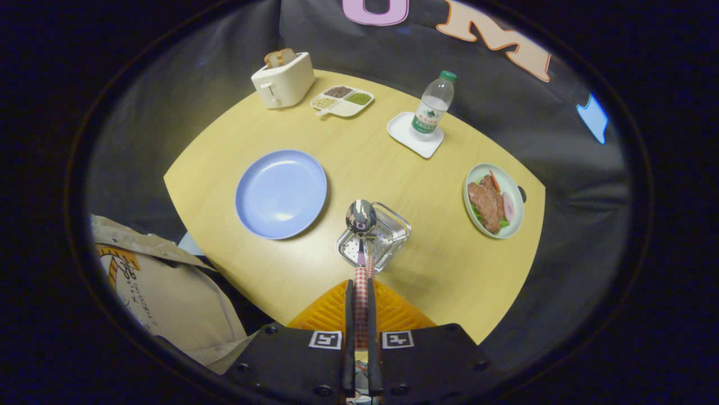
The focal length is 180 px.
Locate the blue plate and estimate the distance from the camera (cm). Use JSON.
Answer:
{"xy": [281, 193], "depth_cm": 36.3}

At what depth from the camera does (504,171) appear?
1.216 ft

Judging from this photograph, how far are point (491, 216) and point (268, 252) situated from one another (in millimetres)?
480

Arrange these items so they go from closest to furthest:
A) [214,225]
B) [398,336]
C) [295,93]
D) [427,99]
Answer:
[398,336] < [427,99] < [214,225] < [295,93]

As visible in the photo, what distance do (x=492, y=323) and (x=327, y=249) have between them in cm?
46.4

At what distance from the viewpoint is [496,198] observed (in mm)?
343

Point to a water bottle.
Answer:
(432, 107)

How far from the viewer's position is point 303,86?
41.9 cm

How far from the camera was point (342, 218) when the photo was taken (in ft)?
1.178

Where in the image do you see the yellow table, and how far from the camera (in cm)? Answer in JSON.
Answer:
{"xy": [438, 264], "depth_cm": 33.6}

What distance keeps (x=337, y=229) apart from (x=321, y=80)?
61.1cm

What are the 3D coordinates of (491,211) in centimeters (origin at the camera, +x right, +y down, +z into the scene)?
(28.0, 0.3, 33.6)

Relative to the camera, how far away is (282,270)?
320 mm

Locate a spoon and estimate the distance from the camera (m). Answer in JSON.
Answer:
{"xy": [360, 216], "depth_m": 0.217}

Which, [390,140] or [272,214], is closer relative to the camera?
[272,214]

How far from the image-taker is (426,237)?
35.3cm

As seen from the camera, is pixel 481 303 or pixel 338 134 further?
pixel 338 134

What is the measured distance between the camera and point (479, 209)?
1.129ft

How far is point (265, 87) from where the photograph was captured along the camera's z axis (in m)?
0.331

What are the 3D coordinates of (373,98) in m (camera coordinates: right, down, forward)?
(0.028, -0.377, 0.448)

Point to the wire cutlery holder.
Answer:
(388, 233)

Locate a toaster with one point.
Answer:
(282,79)

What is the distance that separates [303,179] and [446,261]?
359 millimetres
